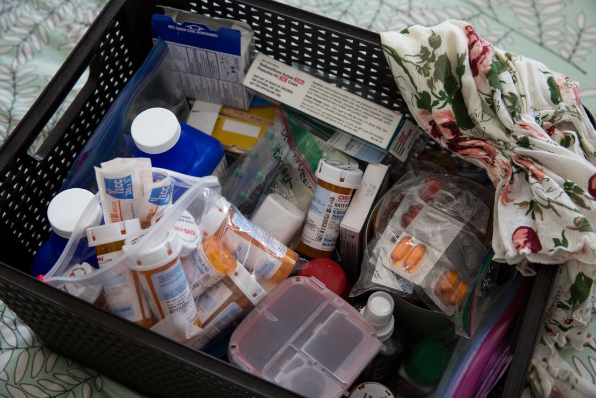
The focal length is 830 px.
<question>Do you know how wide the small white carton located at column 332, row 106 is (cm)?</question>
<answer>3.8</answer>
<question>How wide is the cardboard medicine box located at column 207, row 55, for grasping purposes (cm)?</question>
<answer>9.0</answer>
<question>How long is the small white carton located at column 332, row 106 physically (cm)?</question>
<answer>17.9</answer>
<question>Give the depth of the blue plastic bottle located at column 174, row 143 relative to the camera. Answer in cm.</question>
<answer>74.3</answer>
